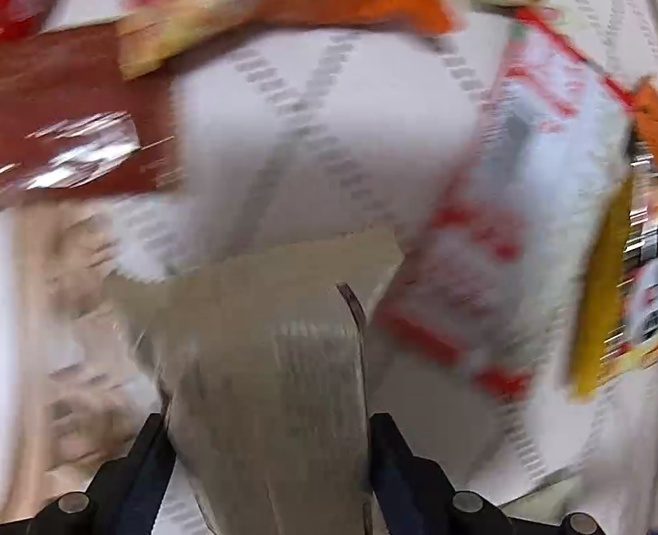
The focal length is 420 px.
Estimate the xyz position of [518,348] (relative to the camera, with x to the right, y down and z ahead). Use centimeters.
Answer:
(5.6, 2.2, 11.0)

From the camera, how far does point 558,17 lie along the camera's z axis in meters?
0.121

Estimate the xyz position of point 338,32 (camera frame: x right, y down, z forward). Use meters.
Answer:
(0.005, -0.065, 0.102)

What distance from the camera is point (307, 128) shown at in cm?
9.9

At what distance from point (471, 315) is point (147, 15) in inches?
4.69

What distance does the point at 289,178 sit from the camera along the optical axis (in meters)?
0.098

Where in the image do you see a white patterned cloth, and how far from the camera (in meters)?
(319, 137), 0.099 meters

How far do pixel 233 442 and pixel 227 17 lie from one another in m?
0.106

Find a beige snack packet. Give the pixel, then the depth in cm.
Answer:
(272,395), 8.1 cm

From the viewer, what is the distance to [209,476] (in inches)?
3.21

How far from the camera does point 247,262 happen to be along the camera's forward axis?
94 millimetres

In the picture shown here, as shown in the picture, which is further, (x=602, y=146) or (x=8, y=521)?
(x=602, y=146)

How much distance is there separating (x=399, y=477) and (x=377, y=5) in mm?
121

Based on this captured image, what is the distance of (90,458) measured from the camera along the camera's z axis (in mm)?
90

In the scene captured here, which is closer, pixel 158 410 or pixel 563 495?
pixel 158 410

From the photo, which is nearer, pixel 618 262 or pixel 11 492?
pixel 11 492

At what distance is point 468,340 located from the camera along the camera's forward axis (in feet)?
0.351

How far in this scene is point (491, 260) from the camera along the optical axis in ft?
0.353

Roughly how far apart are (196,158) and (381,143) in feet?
0.151
